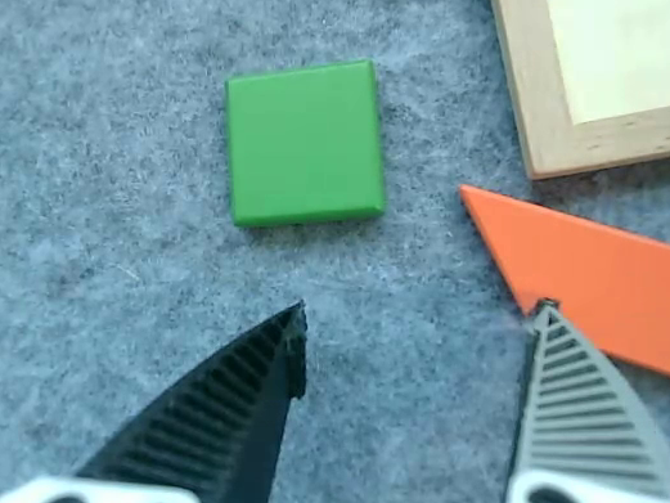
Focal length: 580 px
The green square located at (304, 143): more than 20 centimeters from the lens or not? Yes or no? no
Is the gap between the camera and the orange parallelogram located at (610, 288) smaller than 20 centimeters? Yes or no? yes
If I'm looking through this camera, how far away is the point at (207, 182) in centimetres? 14.0 centimeters
Could you tell me how far apart the orange parallelogram located at (610, 288) and the green square located at (304, 143) really are in centimetres? 7.0 centimeters
Please report the distance between the lens and the point at (73, 263). Use centimetres. 14.3 centimeters
